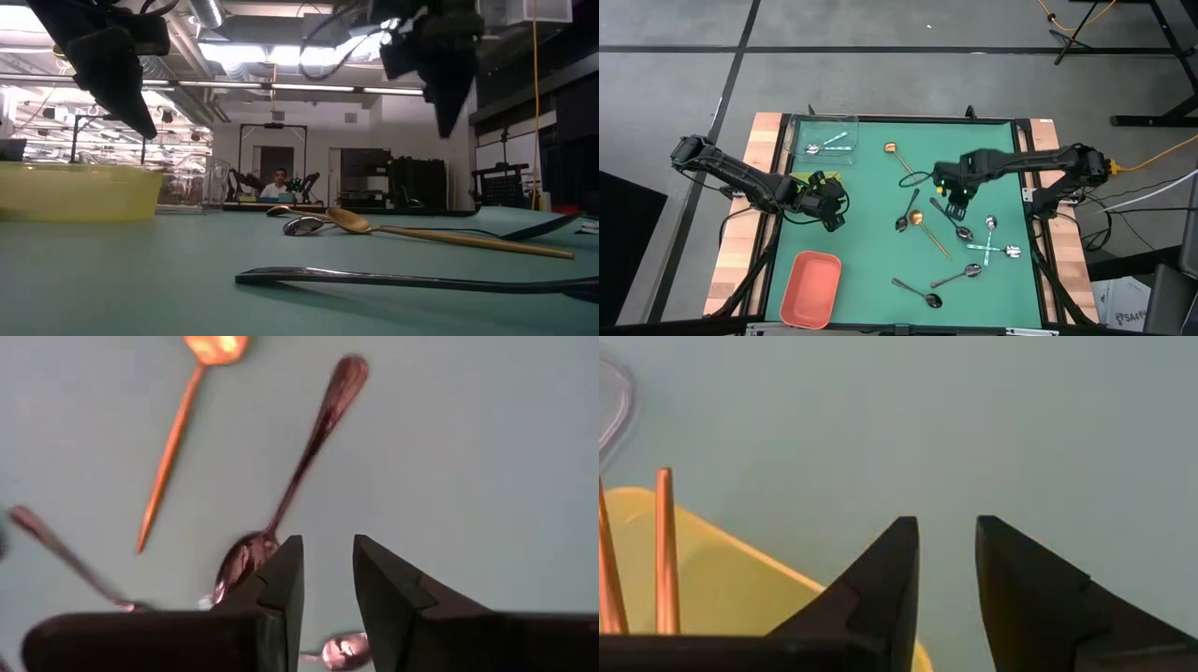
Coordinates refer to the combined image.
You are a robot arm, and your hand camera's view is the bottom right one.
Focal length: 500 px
* **the yellow-green tray located at (735,590) offset from gripper (L/R) (inches):** 3.1 to the left
* **forward gap from the jaw tips along the gripper's axis to the yellow-green tray located at (735,590) (inches):** 3.1
* **the yellow-green tray located at (735,590) up/down offset (gripper frame) (inches):** 2.8 down
